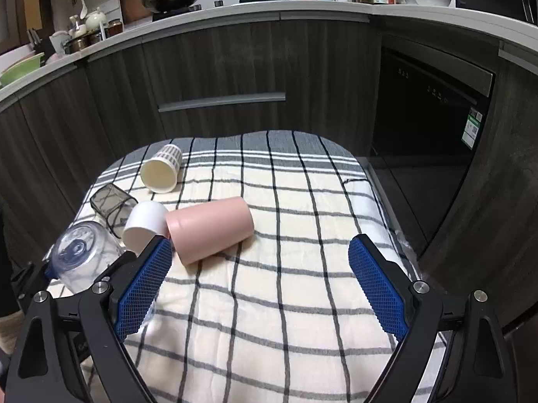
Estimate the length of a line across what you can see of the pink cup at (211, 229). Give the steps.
True size ≈ 6.5 cm
Opposite edges: (201, 204), (221, 250)
Size in the image = sqrt((221 - 201)^2 + (250 - 204)^2) = 50 px
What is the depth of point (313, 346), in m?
0.200
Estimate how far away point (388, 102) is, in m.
0.813
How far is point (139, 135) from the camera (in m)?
1.135
